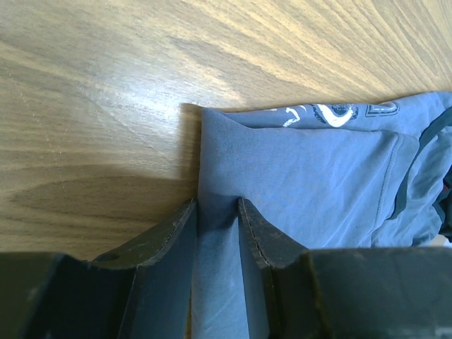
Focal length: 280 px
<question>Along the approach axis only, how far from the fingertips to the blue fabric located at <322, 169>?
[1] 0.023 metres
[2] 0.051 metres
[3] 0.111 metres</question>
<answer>[2]</answer>
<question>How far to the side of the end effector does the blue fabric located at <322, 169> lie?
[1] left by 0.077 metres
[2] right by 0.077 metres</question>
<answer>[2]</answer>
